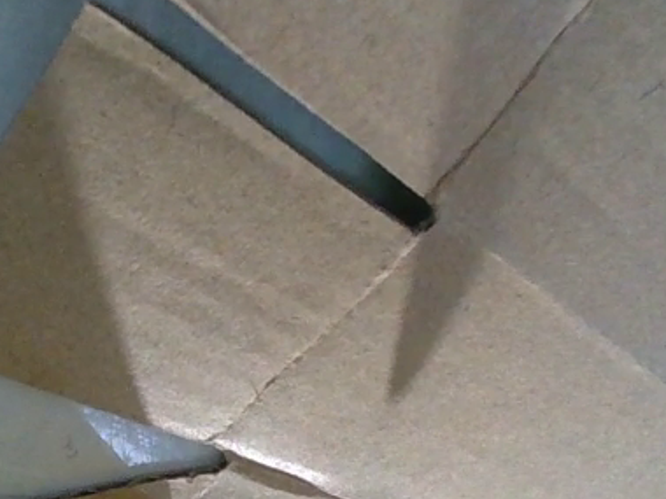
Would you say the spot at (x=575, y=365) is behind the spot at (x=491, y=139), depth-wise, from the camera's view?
Yes.
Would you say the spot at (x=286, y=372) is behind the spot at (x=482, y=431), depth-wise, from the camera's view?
No.
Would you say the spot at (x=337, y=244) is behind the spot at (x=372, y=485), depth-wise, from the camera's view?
No.
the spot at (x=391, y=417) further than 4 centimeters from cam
Yes.
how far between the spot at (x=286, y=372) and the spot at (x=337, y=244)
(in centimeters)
1.5 centimeters.
